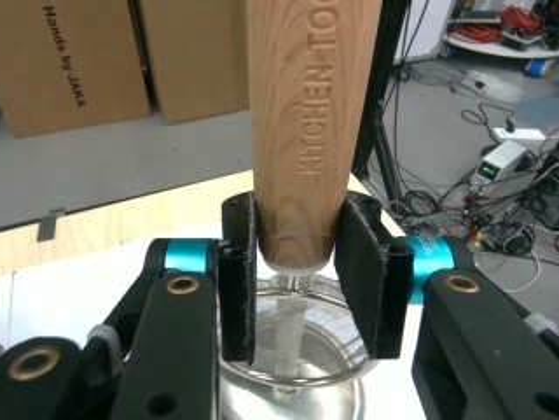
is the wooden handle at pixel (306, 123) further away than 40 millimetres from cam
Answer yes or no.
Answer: yes
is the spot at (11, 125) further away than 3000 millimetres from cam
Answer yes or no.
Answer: no
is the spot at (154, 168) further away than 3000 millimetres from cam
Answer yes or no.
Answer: no
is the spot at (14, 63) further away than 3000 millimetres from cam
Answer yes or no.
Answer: no
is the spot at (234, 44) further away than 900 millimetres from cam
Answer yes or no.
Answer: yes
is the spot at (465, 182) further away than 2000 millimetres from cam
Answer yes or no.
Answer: no
